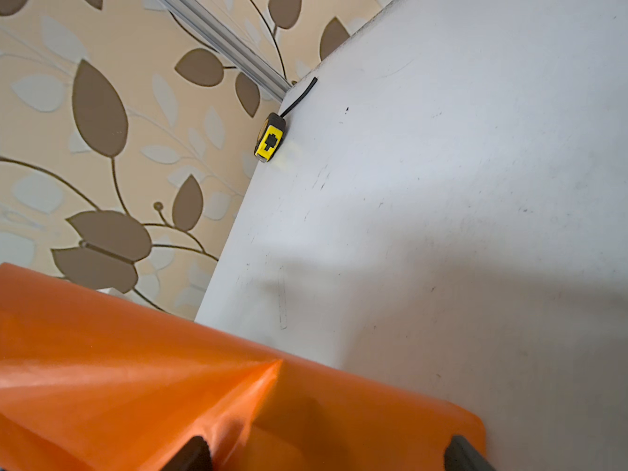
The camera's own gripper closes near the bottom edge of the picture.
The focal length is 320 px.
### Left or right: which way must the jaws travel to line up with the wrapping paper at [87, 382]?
left

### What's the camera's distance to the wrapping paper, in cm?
around 8.9 cm

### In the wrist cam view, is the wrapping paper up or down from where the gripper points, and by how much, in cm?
2.3 cm up

